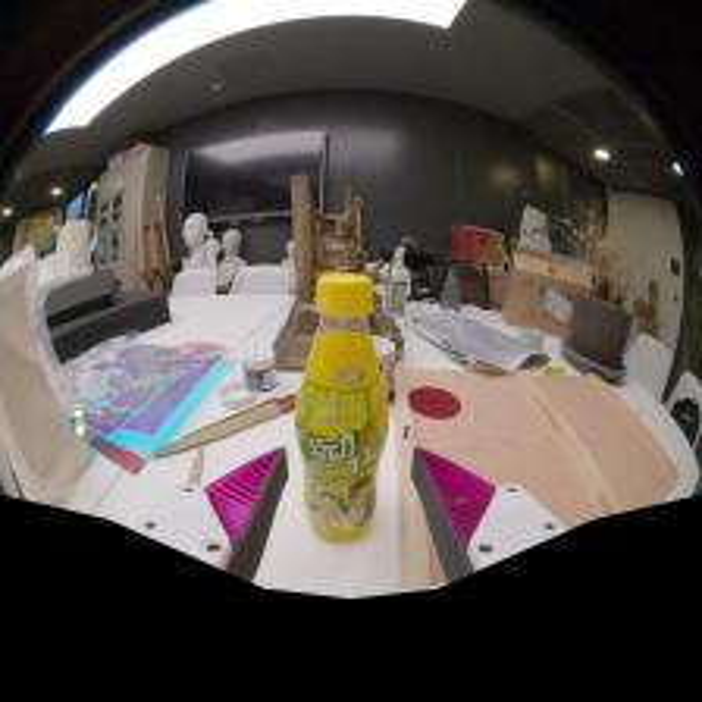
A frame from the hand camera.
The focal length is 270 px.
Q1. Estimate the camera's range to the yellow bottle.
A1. 150 millimeters.

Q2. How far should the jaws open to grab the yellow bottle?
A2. 55 millimeters.

